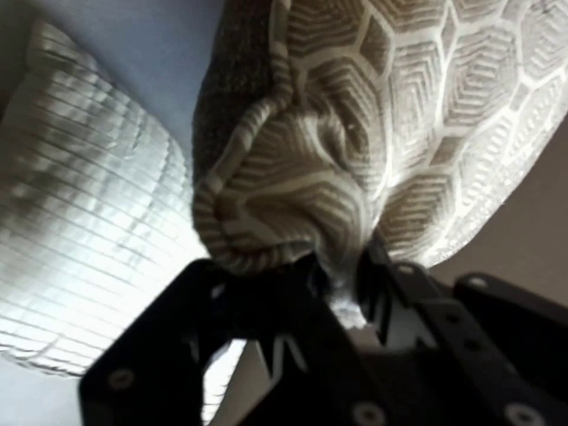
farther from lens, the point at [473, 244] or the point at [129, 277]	point at [473, 244]
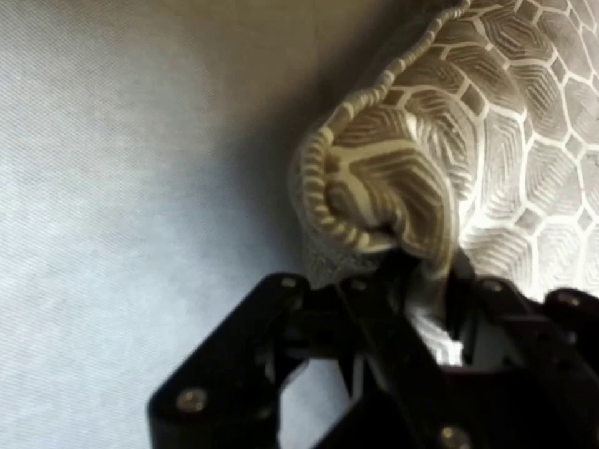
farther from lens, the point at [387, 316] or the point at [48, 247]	point at [48, 247]
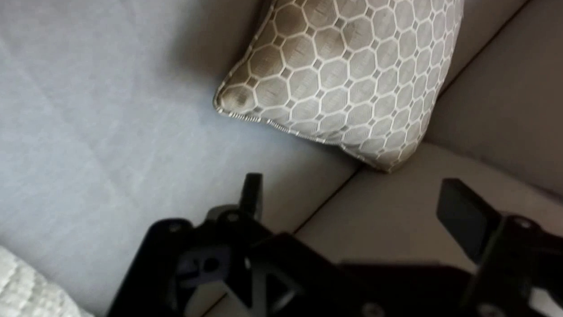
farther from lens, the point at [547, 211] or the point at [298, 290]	point at [547, 211]
